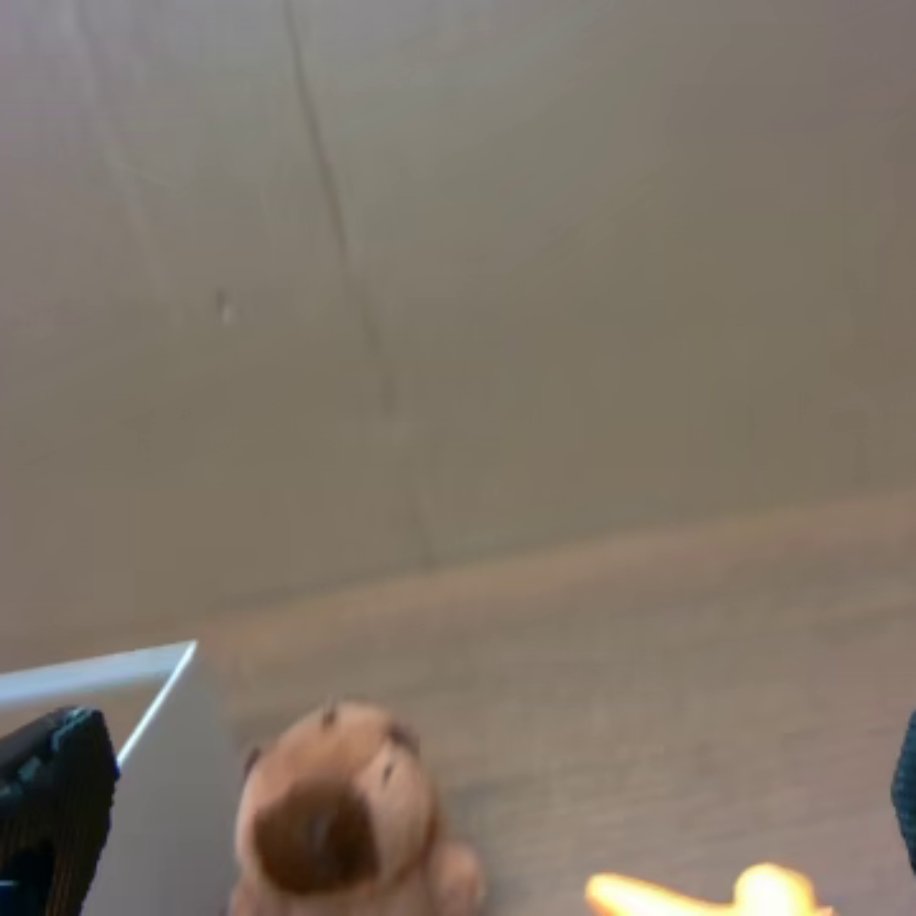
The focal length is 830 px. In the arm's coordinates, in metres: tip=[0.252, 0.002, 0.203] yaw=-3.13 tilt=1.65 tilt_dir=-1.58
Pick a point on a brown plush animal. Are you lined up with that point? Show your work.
Brown plush animal: pixel (344, 851)
Spot straight below the gripper: below the picture
Gap right in the picture ~ -0.081 m
Gap up in the picture ~ 0.135 m
Picture right, in the arm's axes = (cos(yaw), sin(yaw)) = (cos(-3.13), sin(-3.13)) = (-1.000, -0.012)
Picture up, in the arm's axes = (-sin(yaw), cos(yaw)) = (0.012, -1.000)
Move = gap right * picture right + gap up * picture up = -0.081 * (-1.000, -0.012) + 0.135 * (0.012, -1.000) = (0.083, -0.134) m
Target = tip + move = (0.252, 0.002) + (0.083, -0.134) = (0.335, -0.132) m
Length of the move = sqrt(0.083**2 + (-0.134)**2) = 0.158 m
Lined up (within 0.02 m)? 0.158 >= 0.02, so no
